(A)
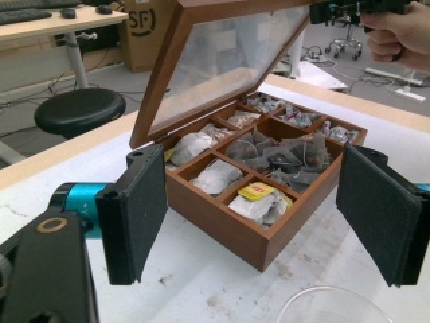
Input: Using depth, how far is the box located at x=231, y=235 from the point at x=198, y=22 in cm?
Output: Close to 19.3 cm.
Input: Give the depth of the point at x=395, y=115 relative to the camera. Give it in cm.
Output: It's roughly 58.1 cm from the lens.
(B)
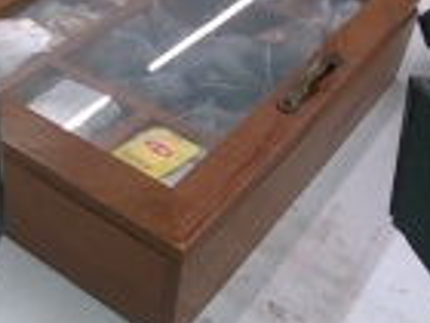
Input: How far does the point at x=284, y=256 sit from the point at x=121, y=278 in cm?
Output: Roughly 8.9 cm in a straight line.
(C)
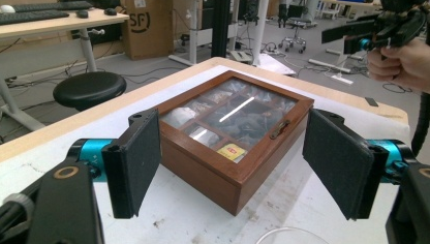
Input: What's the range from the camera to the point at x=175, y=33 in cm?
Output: Depth: 289.5 cm.
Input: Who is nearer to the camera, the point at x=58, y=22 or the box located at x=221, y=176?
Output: The box located at x=221, y=176 sits closer.
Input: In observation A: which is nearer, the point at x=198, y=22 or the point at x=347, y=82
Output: It's the point at x=198, y=22.
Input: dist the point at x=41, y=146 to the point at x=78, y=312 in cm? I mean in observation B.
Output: Approximately 7.2 cm.
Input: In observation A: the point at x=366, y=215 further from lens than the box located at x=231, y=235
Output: No
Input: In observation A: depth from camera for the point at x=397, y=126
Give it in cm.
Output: 52.3 cm or so.
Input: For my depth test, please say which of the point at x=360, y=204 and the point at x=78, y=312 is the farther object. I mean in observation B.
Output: The point at x=360, y=204 sits farther back.
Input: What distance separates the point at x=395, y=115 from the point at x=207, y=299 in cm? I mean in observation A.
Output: Estimated: 54.2 cm.
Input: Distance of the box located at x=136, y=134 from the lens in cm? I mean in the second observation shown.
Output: Somewhere near 29.3 cm.
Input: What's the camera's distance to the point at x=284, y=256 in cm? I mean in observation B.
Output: It's roughly 32.1 cm from the lens.
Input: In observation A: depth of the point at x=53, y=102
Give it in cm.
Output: I'd estimate 109.3 cm.
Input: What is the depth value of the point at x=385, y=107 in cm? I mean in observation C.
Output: The depth is 57.6 cm.
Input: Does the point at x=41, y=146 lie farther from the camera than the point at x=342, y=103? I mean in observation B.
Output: No
